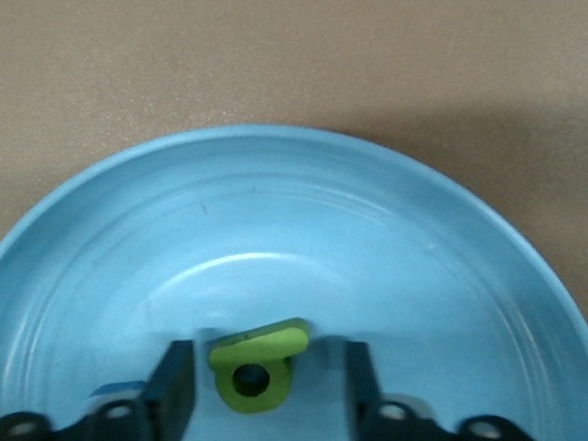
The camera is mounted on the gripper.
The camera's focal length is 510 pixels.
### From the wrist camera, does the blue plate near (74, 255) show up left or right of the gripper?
Left.

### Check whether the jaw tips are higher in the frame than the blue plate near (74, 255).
No.

